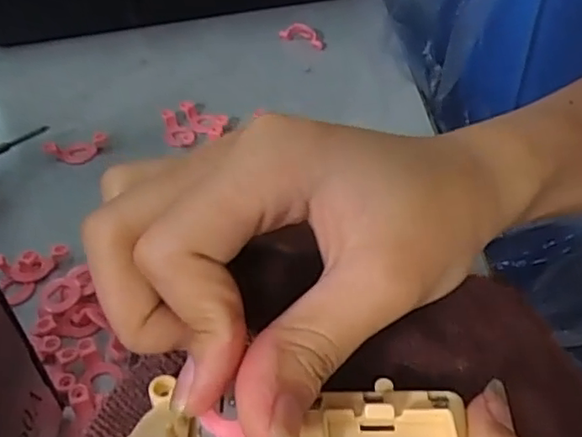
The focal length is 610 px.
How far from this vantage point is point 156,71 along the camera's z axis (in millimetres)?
421

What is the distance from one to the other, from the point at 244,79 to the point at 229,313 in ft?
0.982

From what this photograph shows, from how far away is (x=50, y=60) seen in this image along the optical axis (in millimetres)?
433

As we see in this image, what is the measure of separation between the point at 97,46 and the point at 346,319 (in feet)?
1.193

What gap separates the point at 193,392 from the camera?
139 mm

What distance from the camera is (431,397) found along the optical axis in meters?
0.159

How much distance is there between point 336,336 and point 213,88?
29.8 cm

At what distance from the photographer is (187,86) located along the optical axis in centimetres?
41.4

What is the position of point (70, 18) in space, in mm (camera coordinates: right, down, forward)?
(-157, -143, 437)

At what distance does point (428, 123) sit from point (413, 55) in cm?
6.2

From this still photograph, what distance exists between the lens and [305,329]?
145mm

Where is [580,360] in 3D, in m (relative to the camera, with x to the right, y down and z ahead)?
(0.313, 0.153, 0.663)

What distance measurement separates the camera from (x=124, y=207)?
0.148 m

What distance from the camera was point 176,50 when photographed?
432mm

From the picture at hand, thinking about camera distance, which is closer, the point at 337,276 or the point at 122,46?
the point at 337,276

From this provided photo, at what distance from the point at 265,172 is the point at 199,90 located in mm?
286

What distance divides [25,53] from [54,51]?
2.0 centimetres

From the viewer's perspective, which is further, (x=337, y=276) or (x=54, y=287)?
(x=54, y=287)

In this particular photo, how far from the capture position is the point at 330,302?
0.486ft

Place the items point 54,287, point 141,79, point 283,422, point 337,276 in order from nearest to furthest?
point 283,422, point 337,276, point 54,287, point 141,79

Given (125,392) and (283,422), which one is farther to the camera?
(125,392)

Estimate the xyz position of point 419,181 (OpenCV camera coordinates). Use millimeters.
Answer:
(33, -10, 159)

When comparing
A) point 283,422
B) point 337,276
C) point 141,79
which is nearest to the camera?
point 283,422
